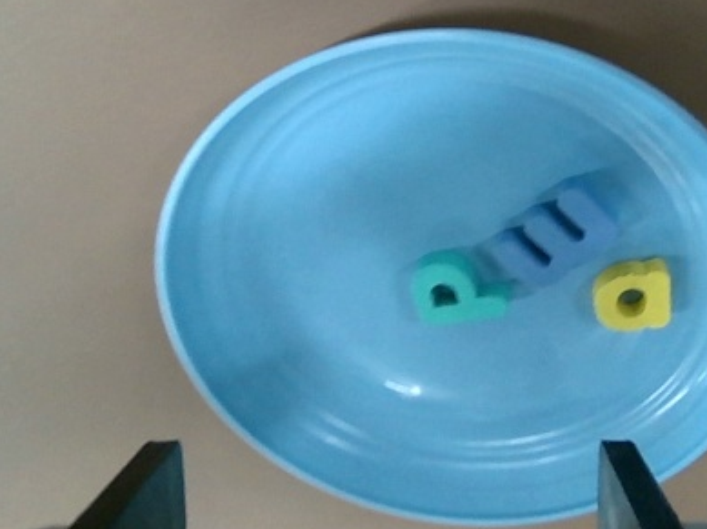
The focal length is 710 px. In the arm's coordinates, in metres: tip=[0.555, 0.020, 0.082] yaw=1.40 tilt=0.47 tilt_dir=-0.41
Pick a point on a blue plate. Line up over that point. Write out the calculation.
Blue plate: pixel (389, 149)
Spot straight below the gripper: (433, 259)
Error right in the picture ≈ -0.013 m
Error up in the picture ≈ 0.036 m
Picture right, in the arm's axes = (cos(yaw), sin(yaw)) = (cos(1.40), sin(1.40)) = (0.170, 0.985)
Picture up, in the arm's axes = (-sin(yaw), cos(yaw)) = (-0.985, 0.170)
Move = error right × picture right + error up × picture up = -0.013 × (0.170, 0.985) + 0.036 × (-0.985, 0.170) = (-0.038, -0.007) m
Target = tip + move = (0.555, 0.020) + (-0.038, -0.007) = (0.517, 0.013) m
Length of the move = √((-0.038)² + (-0.007)²) = 0.039 m
Already lined up (within 0.02 m)? 0.039 ≥ 0.02, so no
